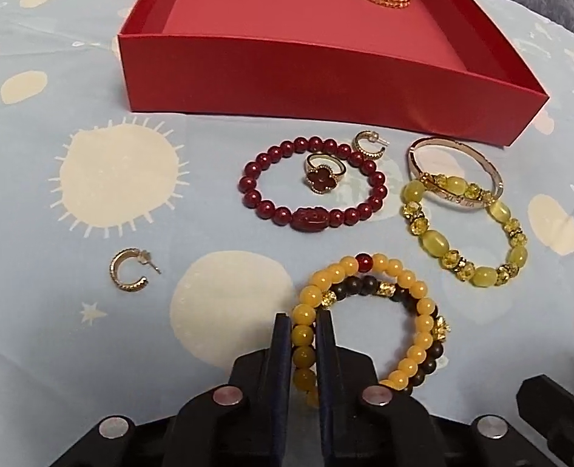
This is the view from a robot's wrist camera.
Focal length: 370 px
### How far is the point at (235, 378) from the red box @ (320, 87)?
They're about 0.140 m apart.

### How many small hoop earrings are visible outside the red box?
Two

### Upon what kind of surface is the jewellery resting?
A patterned blue-grey fabric

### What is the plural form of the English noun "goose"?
Geese

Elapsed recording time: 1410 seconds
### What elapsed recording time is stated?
1410 seconds

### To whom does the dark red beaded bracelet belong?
The photo cannot show its owner.

